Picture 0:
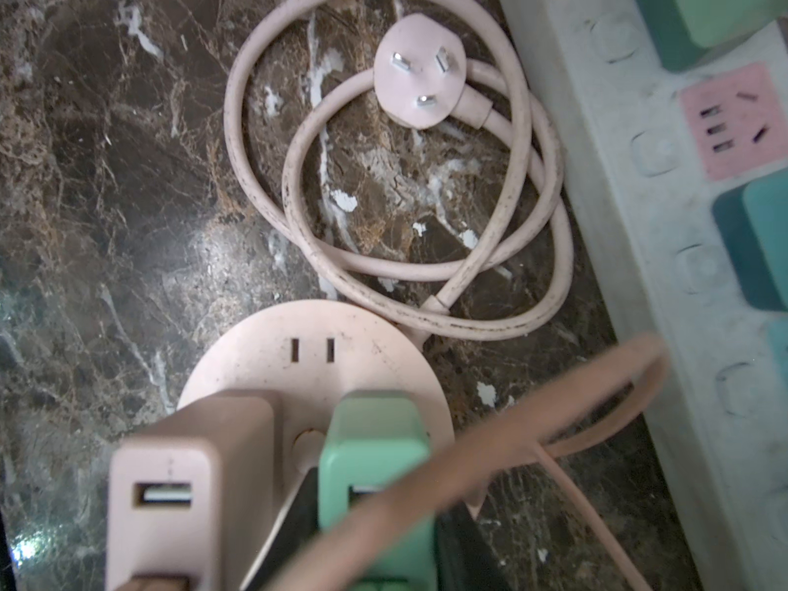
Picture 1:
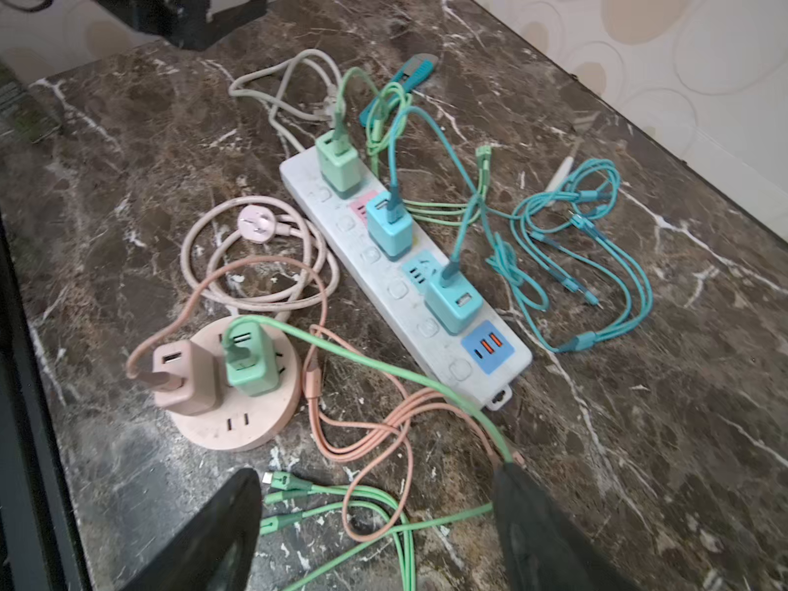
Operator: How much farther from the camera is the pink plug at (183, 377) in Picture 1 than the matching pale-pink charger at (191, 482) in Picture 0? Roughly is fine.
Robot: 15 centimetres.
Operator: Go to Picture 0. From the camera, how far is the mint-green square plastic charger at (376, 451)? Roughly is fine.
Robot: 7 centimetres.
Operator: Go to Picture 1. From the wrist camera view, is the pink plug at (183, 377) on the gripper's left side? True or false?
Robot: True.
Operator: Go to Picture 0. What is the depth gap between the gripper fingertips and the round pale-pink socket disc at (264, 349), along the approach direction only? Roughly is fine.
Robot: 4 centimetres.
